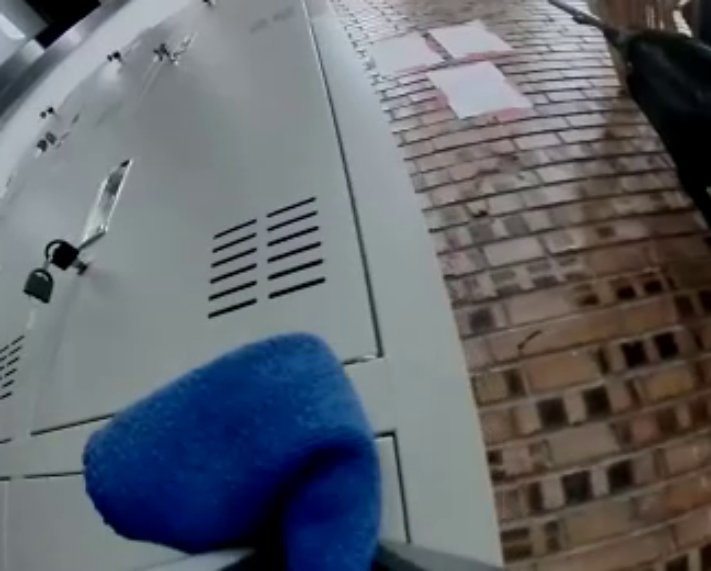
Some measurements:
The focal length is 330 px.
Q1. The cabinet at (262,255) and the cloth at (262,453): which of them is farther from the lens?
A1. cabinet

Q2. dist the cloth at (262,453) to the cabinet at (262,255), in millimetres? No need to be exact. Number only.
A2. 119

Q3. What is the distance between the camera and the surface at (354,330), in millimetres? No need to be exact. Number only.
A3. 139

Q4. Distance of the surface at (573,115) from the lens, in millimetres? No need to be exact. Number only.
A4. 843

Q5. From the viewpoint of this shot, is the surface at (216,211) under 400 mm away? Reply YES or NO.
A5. YES.

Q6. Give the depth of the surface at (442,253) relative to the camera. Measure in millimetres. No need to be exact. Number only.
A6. 685

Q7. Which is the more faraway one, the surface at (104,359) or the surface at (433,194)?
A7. surface at (433,194)

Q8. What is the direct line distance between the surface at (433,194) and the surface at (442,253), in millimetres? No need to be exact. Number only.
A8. 175

